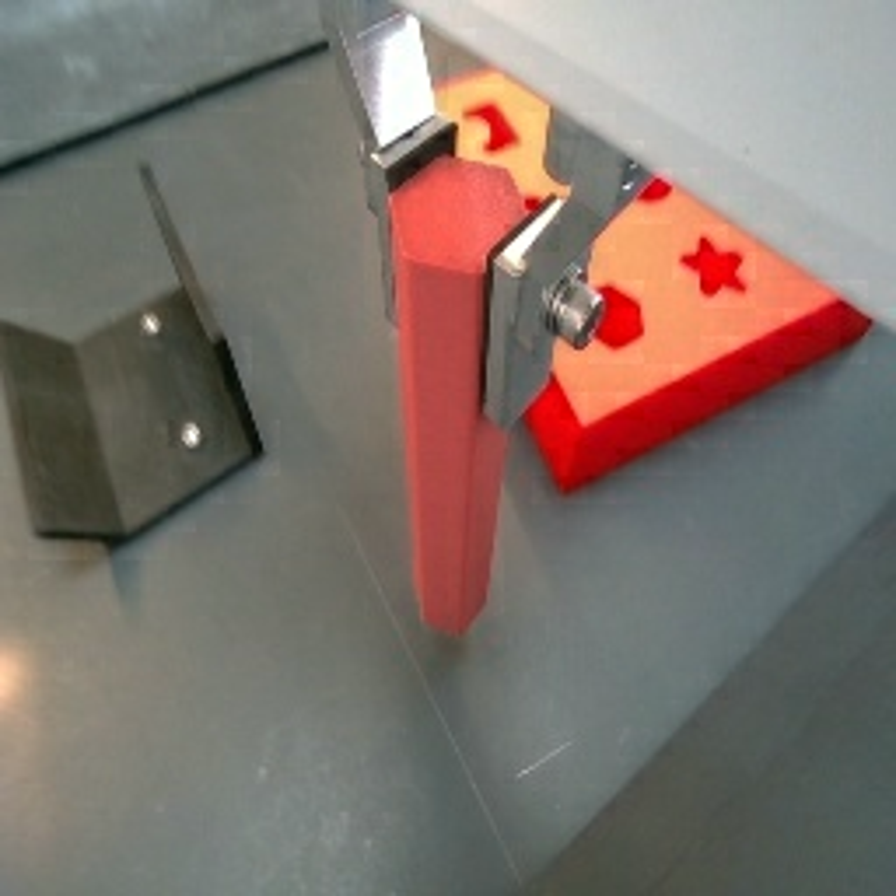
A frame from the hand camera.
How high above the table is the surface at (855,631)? Its height is 29 millimetres.
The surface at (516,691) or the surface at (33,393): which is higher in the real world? It's the surface at (33,393).
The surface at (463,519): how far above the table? Its height is 100 millimetres.
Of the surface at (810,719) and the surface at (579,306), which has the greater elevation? The surface at (579,306) is higher.
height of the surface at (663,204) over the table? It's 51 millimetres up.
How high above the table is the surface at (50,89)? Its height is 26 millimetres.
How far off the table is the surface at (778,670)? Its height is 19 millimetres.
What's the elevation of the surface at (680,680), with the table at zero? It's 0 millimetres up.
